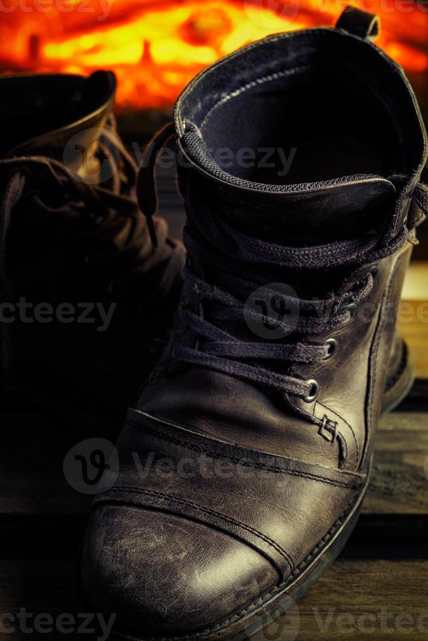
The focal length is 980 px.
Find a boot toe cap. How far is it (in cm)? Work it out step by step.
Pixel: (167, 571)
Edge pixels: (82, 558), (271, 587)
Apparent size = sqrt((271 - 82)^2 + (587 - 558)^2) = 191 px
Real size: about 8.3 cm
Depth = focal length * real size / apparent size = 980 * 8.3 / 191 = 42.6 cm
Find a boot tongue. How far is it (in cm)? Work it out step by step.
Pixel: (295, 203)
Edge pixels: (205, 186), (389, 215)
Apparent size = sqrt((389 - 205)^2 + (215 - 186)^2) = 186 px
Real size: about 8.4 cm
Depth = focal length * real size / apparent size = 980 * 8.4 / 186 = 44.3 cm
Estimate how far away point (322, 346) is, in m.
0.47
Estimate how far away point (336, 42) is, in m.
0.52
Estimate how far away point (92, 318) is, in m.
0.57
